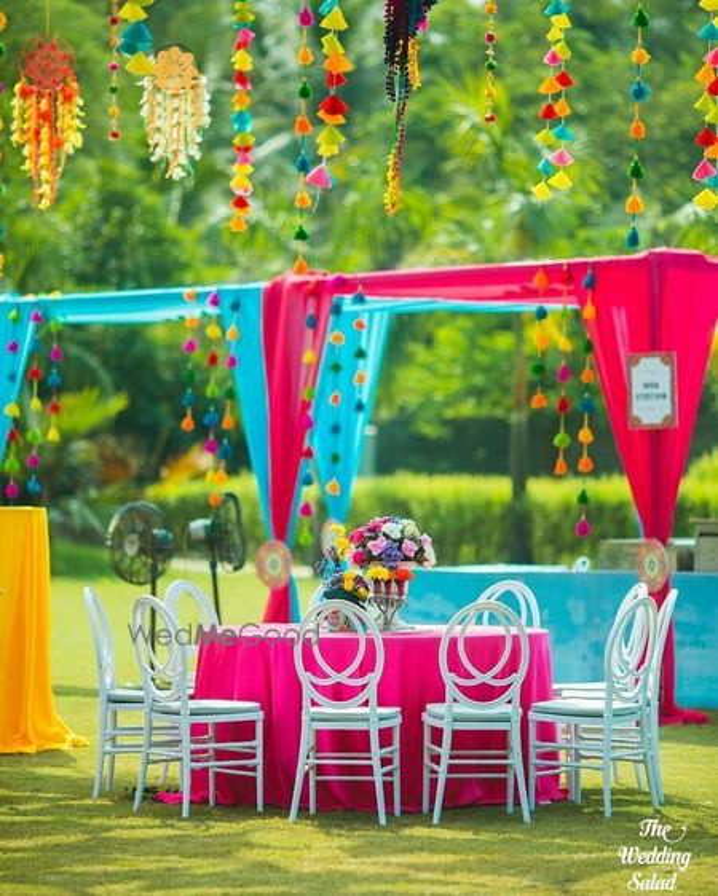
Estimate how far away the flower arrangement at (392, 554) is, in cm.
1022.7
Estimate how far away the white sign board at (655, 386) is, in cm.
1299.5
